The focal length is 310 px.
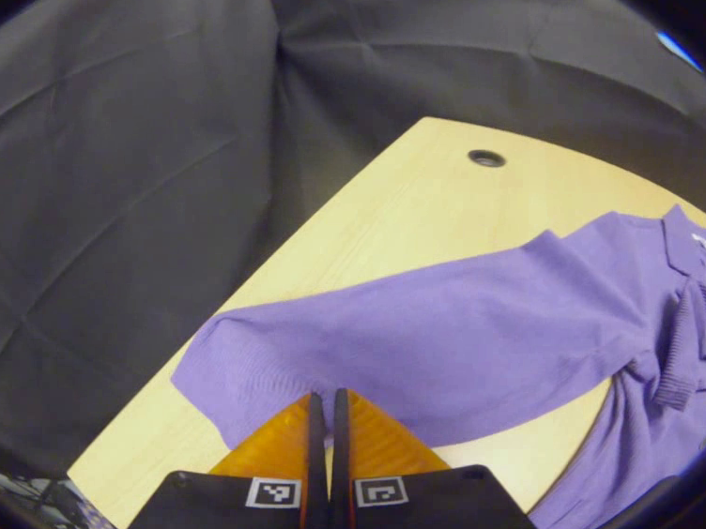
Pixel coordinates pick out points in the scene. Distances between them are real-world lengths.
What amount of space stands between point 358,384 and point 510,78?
2.031 ft

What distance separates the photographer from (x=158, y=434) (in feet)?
0.485

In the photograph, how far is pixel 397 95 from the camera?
23.01 inches

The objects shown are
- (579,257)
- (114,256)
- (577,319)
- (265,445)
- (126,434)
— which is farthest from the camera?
(114,256)

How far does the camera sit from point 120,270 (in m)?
0.504

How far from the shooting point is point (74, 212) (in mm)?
376

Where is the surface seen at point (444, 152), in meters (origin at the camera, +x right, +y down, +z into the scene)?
(0.147, -0.200, 0.429)

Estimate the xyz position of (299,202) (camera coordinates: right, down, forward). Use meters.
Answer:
(-0.179, -0.239, 0.977)

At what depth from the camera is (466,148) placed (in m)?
0.437

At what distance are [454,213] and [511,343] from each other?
178mm

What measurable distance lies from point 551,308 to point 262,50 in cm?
86.7

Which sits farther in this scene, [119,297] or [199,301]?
[199,301]

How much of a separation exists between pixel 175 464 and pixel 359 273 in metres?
0.230

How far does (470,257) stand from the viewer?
0.255 m

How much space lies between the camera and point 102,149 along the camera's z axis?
1.252 ft

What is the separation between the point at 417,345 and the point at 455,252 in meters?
0.116

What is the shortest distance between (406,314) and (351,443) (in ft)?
0.436

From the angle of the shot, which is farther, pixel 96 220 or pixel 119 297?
pixel 119 297

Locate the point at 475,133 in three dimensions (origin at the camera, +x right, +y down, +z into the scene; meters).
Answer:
(0.237, -0.280, 0.486)

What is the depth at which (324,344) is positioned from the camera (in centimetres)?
20.1

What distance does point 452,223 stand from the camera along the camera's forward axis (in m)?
0.300

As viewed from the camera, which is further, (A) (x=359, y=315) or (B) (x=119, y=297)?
(B) (x=119, y=297)

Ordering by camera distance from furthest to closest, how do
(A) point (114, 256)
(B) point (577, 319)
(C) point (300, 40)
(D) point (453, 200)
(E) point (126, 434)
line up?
(C) point (300, 40)
(A) point (114, 256)
(D) point (453, 200)
(B) point (577, 319)
(E) point (126, 434)
